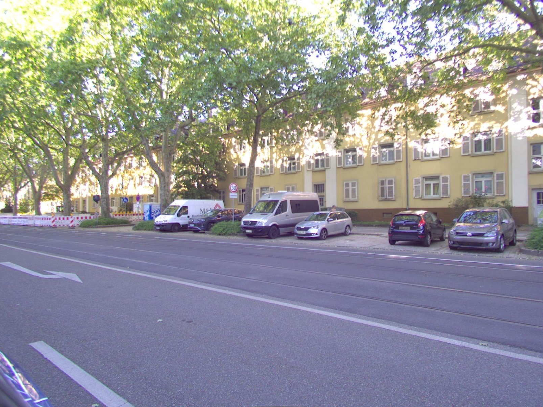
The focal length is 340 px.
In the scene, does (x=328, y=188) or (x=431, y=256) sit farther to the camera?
(x=328, y=188)

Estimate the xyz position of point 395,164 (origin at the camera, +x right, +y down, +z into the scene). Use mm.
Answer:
(10166, -3086, 27379)

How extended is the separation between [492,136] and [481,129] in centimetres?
89

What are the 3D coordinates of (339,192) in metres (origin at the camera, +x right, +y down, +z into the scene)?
(6.20, -1.00, 30.76)

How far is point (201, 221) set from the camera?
22.9 m

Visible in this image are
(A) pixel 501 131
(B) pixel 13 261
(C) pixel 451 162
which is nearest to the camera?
(B) pixel 13 261

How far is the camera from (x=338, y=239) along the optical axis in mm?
18157

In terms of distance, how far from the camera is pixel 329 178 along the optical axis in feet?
103

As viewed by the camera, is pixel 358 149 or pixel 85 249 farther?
pixel 358 149

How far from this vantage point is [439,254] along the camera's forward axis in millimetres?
11666

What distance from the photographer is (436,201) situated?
2532cm

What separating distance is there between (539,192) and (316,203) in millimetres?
14329

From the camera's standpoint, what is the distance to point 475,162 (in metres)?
23.6

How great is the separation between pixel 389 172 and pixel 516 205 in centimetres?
907

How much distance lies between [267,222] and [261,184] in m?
19.1

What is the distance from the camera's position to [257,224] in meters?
18.0

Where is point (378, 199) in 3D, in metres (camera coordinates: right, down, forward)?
(9.02, -0.33, 28.28)

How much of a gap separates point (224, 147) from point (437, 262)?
3443 cm

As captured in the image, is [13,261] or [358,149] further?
[358,149]

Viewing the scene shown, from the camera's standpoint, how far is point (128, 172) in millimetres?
54817

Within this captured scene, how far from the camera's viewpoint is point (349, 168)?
30037mm

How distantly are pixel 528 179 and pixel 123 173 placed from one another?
53309 mm

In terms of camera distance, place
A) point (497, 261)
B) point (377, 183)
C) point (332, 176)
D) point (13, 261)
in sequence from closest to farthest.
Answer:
1. point (497, 261)
2. point (13, 261)
3. point (377, 183)
4. point (332, 176)
